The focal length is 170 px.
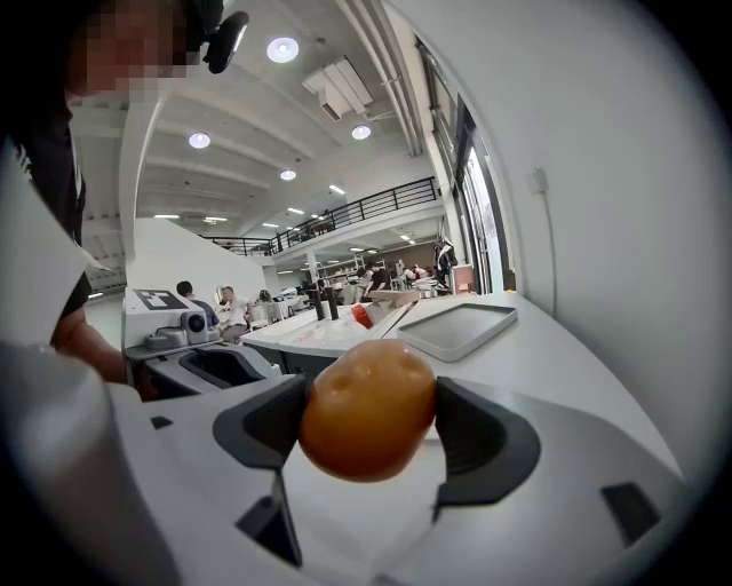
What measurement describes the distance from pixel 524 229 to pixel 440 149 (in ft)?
14.989

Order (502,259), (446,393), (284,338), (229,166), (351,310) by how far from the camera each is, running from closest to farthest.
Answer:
(446,393) → (284,338) → (351,310) → (502,259) → (229,166)

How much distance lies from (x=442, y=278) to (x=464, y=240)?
3.560ft

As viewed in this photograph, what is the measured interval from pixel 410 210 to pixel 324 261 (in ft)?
11.482

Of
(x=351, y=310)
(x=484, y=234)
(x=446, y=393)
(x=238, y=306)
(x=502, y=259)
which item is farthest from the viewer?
(x=238, y=306)

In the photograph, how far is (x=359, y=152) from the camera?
460.3cm

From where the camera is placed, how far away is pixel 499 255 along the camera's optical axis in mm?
1744

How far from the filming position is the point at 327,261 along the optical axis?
624.9 centimetres

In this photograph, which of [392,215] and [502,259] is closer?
[502,259]

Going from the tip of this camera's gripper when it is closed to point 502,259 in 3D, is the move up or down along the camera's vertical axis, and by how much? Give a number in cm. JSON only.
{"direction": "up", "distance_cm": 40.4}

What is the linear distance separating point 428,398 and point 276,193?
7162 mm

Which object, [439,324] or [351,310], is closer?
[439,324]

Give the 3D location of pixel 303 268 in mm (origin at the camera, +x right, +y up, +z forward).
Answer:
(-2474, 917, 6345)

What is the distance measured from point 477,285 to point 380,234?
3588 mm

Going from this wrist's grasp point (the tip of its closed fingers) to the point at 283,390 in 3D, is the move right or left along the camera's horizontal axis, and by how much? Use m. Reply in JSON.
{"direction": "left", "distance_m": 0.029}

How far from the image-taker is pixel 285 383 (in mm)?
68

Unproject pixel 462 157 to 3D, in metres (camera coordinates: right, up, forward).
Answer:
(1.419, 2.030, 2.009)

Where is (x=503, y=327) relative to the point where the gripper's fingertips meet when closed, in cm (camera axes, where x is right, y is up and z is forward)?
(42.5, -5.7, 34.0)

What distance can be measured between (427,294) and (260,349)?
3.597m

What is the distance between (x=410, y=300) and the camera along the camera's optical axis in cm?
98.0

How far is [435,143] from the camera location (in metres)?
3.560

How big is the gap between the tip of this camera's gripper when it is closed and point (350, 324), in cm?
79.0

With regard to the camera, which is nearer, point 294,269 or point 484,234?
point 484,234

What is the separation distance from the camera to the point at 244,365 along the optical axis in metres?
0.127

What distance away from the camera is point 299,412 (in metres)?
0.070

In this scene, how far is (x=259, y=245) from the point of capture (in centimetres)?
594.5

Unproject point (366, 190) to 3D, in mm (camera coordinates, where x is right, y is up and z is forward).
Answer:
(-53, 3230, 5012)
